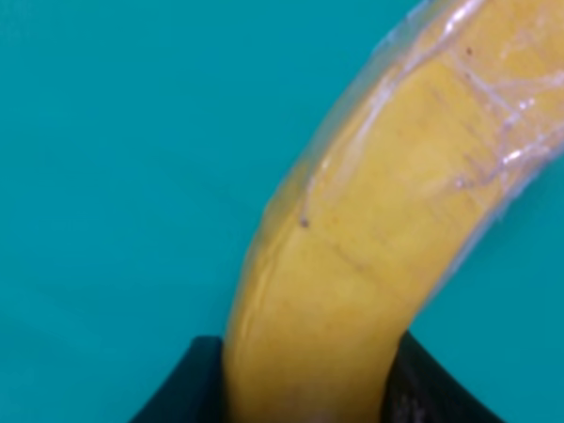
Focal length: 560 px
Is the point at <110, 334> more distant from the camera than 550 mm? Answer: no
Is the point at <62, 58> more distant from the camera than 500 mm? Answer: no
Is the point at <268, 46> more distant from the camera than 100 mm? Answer: yes
Is the point at <497, 319> more distant from the camera than 150 mm? Answer: yes
Is the point at <129, 70> more distant from the camera than 120 mm? Answer: yes
Is the point at <531, 294> more distant from the camera than 100 mm? Answer: yes
Straight-line distance, the point at <181, 329> to the point at <531, 294>? Answer: roughly 143 mm
